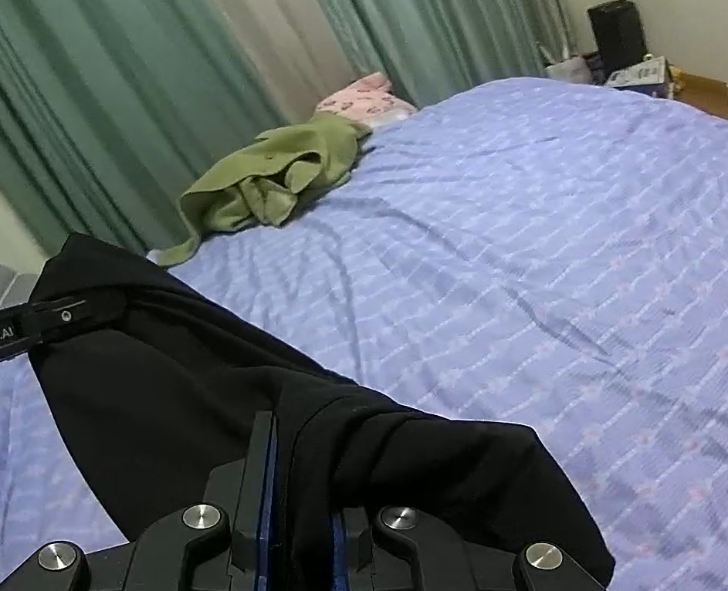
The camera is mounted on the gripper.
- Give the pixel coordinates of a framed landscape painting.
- Not in frame
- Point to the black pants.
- [211, 406]
